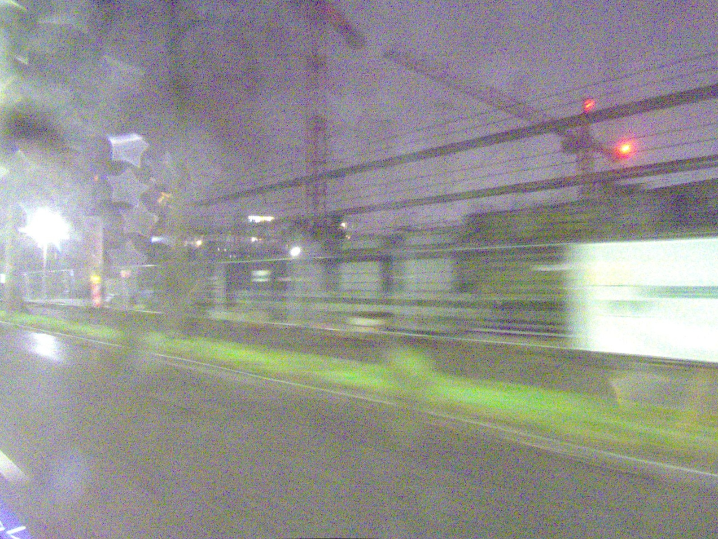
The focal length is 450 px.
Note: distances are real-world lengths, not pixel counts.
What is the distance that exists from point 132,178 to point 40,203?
13.1 m

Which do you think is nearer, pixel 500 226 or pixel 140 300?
pixel 500 226

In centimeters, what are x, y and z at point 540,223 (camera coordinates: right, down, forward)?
(691, -168, 1745)

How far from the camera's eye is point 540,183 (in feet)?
53.8

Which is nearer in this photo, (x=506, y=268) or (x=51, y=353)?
(x=51, y=353)

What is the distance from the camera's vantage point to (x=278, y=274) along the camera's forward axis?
26902mm

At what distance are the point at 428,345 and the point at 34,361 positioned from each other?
26.5 ft

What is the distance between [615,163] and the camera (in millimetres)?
15394

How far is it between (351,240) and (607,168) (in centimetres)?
1188

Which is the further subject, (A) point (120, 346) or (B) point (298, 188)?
(B) point (298, 188)

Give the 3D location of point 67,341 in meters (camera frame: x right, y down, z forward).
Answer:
(-7.99, 1.91, 11.86)

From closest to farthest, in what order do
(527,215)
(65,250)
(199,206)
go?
(527,215)
(199,206)
(65,250)

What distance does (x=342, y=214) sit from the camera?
72.8 feet

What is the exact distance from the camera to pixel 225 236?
28.4 meters

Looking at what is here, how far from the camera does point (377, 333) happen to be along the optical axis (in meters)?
11.8

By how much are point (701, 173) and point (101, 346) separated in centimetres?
1748

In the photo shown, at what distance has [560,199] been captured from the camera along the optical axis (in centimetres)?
1697

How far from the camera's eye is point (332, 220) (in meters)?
22.6

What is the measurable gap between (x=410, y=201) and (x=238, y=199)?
41.3ft

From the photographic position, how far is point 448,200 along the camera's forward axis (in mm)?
18659

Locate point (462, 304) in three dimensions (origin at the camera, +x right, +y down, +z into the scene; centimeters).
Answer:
(441, 145, 1929)

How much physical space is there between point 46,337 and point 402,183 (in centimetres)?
1436

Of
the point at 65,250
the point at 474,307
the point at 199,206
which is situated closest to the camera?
the point at 474,307
